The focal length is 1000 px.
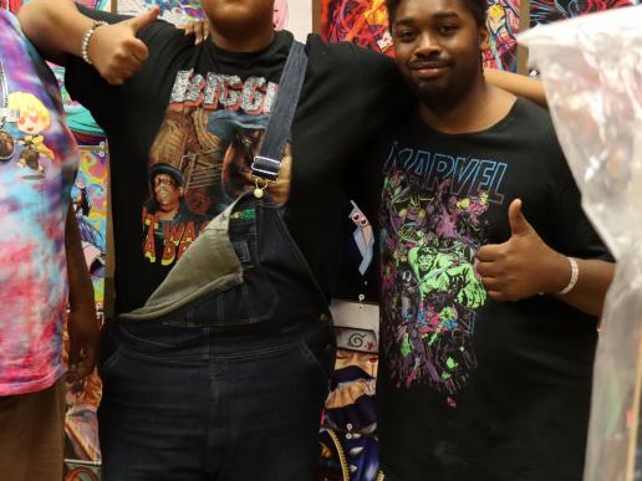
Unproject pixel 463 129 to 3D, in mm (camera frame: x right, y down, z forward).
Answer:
(289, -227, 2076)

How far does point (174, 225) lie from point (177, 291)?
0.15 meters

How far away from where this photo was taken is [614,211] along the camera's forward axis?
3.74ft

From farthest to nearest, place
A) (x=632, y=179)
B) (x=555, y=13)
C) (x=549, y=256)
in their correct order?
(x=555, y=13) > (x=549, y=256) > (x=632, y=179)

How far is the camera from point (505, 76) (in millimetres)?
2291

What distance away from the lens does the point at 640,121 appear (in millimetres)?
1142

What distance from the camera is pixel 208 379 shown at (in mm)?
2142

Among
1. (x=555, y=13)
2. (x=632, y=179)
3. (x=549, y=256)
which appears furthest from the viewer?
(x=555, y=13)

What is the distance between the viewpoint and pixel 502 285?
1912mm

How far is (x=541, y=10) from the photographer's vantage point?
120 inches

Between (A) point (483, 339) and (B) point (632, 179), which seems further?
(A) point (483, 339)

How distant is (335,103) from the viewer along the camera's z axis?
7.28 feet

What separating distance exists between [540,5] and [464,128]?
1152 millimetres

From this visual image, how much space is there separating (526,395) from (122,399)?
2.85ft

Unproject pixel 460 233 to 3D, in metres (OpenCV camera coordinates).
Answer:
(0.27, -0.02, 2.01)

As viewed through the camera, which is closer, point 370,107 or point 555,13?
point 370,107

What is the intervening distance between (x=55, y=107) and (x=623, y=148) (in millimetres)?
1354

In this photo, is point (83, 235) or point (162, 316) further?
point (83, 235)

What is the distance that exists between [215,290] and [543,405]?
2.26ft

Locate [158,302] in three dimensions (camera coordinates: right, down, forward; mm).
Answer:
(-352, 135, 2156)

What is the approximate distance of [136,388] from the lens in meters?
2.20

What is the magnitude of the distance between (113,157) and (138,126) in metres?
0.12

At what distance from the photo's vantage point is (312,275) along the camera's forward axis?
2223 mm
